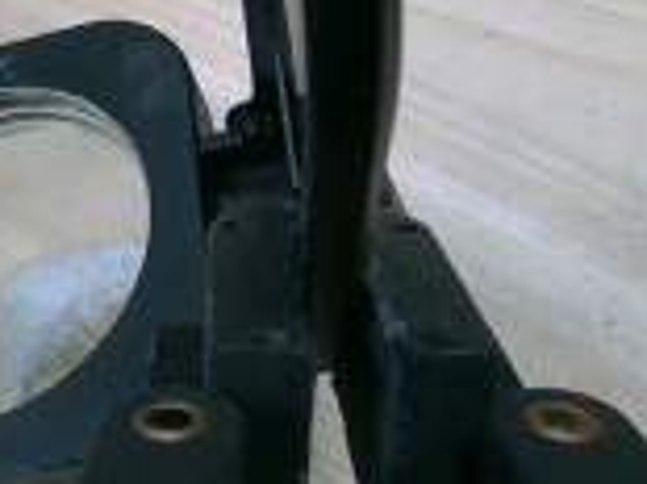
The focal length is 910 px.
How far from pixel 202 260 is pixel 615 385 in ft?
0.388

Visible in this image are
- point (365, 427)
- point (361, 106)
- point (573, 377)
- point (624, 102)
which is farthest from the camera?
point (624, 102)

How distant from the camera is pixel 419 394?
0.251ft

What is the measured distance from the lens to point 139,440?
68 millimetres

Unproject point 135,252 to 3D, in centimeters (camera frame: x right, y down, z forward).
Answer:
(-4.6, 0.3, 21.7)

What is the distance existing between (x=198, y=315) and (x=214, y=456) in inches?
1.41

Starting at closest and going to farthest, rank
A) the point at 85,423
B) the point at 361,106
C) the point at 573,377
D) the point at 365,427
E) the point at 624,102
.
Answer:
the point at 361,106, the point at 365,427, the point at 85,423, the point at 573,377, the point at 624,102

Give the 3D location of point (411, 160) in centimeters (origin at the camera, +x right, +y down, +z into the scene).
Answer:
(2.1, -2.0, 22.3)

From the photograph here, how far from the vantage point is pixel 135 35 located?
144 millimetres

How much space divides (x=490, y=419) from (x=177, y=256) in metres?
0.046

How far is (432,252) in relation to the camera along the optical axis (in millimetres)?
94

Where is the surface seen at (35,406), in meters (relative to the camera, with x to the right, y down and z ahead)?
(-0.039, 0.022, 0.120)

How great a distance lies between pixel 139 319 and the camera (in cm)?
10.5

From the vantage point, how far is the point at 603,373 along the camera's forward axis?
19.5cm

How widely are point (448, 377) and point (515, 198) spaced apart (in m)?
0.144

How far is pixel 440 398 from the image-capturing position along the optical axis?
0.252 ft

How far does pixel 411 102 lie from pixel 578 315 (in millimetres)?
66

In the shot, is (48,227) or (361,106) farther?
(48,227)

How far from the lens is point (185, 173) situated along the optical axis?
0.115m

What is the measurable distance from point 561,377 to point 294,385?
0.133 metres

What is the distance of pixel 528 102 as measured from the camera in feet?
0.738

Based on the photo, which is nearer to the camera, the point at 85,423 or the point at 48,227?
the point at 85,423

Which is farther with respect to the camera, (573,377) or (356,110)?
(573,377)
